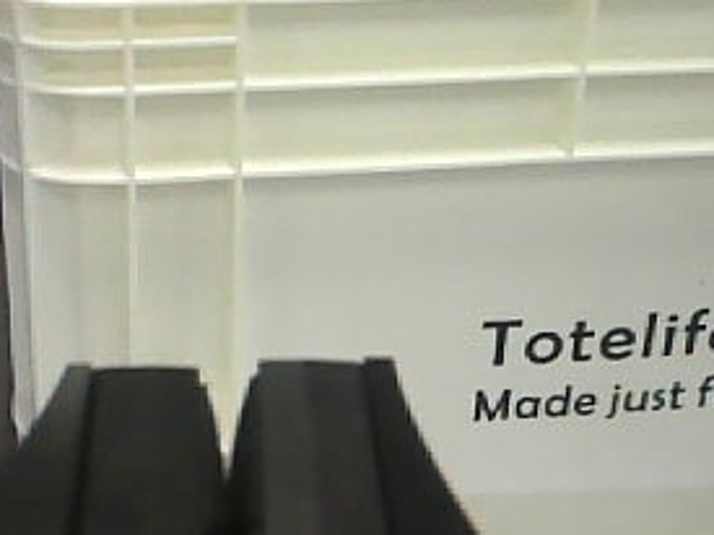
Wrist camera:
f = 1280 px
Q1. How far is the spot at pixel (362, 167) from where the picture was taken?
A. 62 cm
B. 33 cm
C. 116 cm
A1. B

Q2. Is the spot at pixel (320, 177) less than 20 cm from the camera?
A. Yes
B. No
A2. B

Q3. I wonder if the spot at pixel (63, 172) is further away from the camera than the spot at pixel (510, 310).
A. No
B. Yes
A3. A

